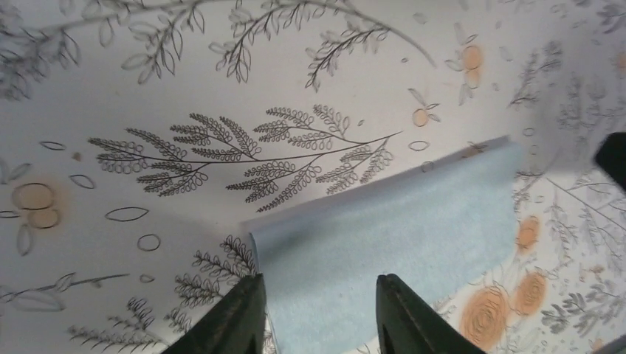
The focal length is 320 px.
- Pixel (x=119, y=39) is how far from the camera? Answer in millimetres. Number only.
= 92
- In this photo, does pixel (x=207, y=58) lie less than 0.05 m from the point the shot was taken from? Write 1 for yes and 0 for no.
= 0
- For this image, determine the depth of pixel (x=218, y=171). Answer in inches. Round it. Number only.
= 4
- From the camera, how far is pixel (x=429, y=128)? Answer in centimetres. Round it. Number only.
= 14
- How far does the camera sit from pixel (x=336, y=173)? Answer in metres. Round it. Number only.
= 0.13
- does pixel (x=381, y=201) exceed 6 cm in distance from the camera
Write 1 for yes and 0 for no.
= 1
